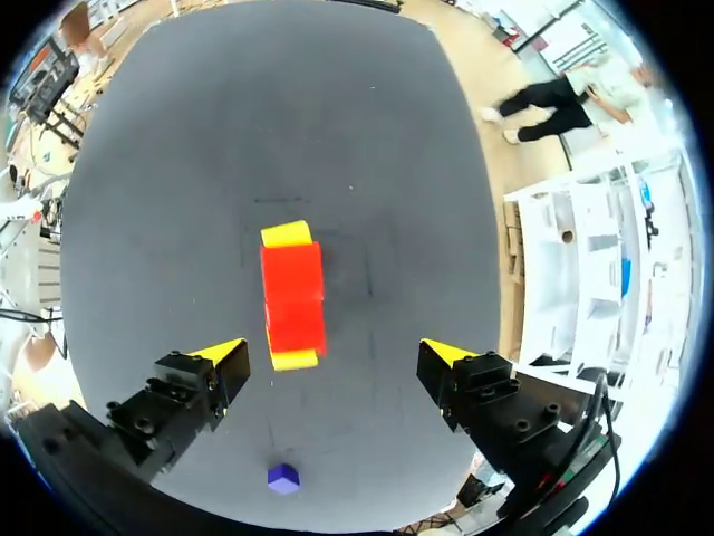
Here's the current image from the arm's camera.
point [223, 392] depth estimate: 0.07 m
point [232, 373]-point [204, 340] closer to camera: Point [232, 373]
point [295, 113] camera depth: 0.24 m
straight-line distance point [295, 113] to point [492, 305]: 0.37 m
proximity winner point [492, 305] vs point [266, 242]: Point [266, 242]
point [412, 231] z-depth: 0.26 m
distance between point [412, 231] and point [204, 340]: 0.26 m
